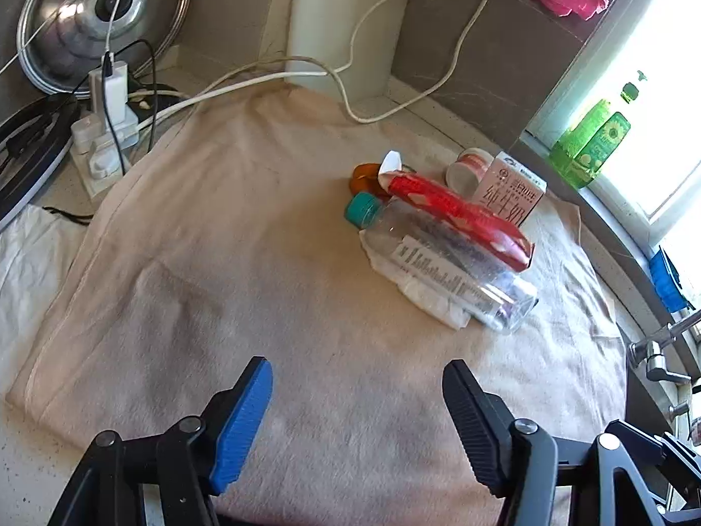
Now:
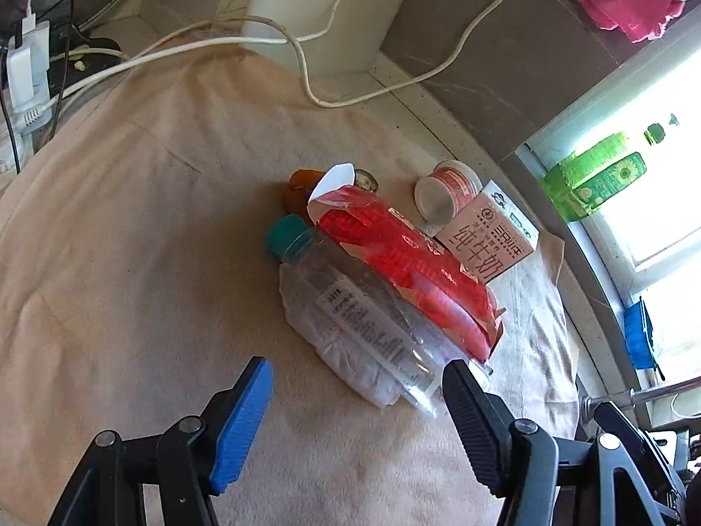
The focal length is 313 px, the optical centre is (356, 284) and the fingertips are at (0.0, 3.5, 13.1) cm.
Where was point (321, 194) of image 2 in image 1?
[385, 171]
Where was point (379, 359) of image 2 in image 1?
[447, 293]
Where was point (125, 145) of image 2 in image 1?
[213, 157]
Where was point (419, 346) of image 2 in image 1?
[475, 280]
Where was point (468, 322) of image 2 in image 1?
[509, 242]
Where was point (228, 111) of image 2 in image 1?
[289, 131]
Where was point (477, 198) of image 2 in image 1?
[493, 163]
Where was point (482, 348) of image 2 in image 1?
[524, 261]
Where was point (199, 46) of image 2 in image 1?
[253, 83]
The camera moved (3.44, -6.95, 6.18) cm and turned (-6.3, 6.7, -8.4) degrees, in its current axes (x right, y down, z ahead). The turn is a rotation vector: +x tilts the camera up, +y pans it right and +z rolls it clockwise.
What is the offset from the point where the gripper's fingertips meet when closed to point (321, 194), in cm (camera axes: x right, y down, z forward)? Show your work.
In image 1: (385, 171)
Lens distortion: too large to triangulate
Depth by eye: about 18.8 cm
Right of the camera: about -2.1 cm
Down from the camera: about -5.6 cm
From the fingertips = (right, down, depth) - fingertips = (-2.1, -5.6, 18.8) - (0.0, 3.5, 13.1) = (-2.1, -9.1, 5.7) cm
Is that point where the fingertips would close? no
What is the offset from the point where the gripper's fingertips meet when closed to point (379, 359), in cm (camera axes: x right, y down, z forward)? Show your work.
In image 1: (447, 293)
Lens distortion: small
With the camera's turn undone = (447, 293) rotated by (6.3, -6.7, 8.4) degrees = (409, 269)
Disparity in y = 269 - 359 = -90 px
Pixels from centre = 269 - 284 = -15 px
Depth = (focal length * move down - pixels from centre * move ahead) / disparity = (313 * (-6.95) - (-15) * 6.18) / (-90) = (-2175.35 - (-92.7)) / (-90) = -2082.65 / (-90) = 23.1 cm
Right of the camera: about 1.8 cm
Down from the camera: about 5.7 cm
From the fingertips = (right, down, depth) - fingertips = (1.8, 5.7, 23.1) - (0.0, 3.5, 13.1) = (1.8, 2.2, 10.0) cm
Is that point where the fingertips would close? no
